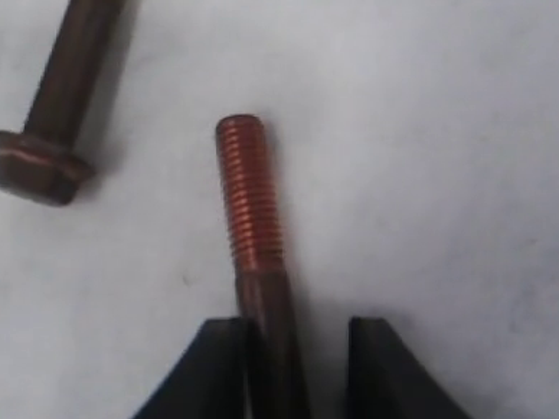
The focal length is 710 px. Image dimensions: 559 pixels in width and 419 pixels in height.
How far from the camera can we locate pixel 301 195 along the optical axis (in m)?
0.13

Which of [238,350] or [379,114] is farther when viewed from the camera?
[379,114]

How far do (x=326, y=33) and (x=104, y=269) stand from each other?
0.06m

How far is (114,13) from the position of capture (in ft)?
0.44

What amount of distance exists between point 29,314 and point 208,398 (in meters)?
0.06

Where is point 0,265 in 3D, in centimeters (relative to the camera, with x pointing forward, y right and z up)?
(13.7, -5.3, -1.1)

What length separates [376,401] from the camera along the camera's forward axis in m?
0.09

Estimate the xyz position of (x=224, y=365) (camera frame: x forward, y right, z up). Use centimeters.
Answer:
(9.9, -0.8, -2.1)

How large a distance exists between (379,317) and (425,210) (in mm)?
20

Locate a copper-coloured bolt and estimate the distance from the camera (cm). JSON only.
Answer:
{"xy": [265, 344], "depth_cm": 11.6}

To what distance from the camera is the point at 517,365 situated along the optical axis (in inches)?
4.70

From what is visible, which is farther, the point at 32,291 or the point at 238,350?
the point at 32,291

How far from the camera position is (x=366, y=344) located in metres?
0.10

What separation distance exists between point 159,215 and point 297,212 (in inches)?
1.02

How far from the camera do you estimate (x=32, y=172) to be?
12.2cm

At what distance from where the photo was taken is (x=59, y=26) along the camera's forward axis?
132 millimetres

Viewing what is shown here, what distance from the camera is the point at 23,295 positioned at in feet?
0.45
